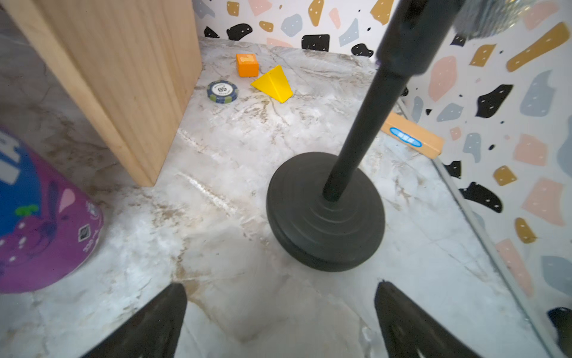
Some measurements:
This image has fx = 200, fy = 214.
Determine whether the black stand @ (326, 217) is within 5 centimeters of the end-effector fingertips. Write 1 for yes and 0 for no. 0
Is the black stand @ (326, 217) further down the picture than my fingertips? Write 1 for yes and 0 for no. 0
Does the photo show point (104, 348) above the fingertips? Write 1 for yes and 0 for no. 0
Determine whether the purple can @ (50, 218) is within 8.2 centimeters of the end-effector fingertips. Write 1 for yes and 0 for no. 0
